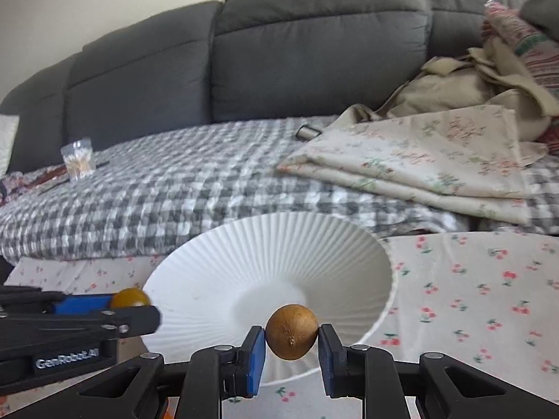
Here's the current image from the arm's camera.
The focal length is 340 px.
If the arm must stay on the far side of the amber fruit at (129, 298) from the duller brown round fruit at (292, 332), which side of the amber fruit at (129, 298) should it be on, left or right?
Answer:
left
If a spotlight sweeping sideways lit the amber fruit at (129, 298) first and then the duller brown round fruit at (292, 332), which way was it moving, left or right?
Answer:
right
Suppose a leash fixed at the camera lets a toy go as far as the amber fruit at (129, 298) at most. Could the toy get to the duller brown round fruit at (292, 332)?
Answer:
yes
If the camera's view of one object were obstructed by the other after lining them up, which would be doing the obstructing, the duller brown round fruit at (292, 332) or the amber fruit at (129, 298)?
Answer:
the duller brown round fruit
